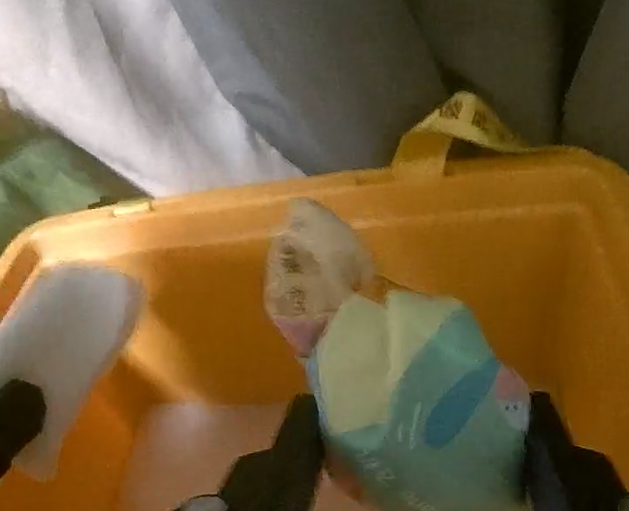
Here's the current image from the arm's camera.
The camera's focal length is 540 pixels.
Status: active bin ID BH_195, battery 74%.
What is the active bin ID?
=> The active bin ID is BH_195.
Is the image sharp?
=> No, it looks soft and somewhat blurry.
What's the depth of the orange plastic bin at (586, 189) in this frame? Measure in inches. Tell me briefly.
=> It's roughly 7.4 in from the lens.
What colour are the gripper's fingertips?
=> Black
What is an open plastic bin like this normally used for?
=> It is normally used for storing or carrying things.
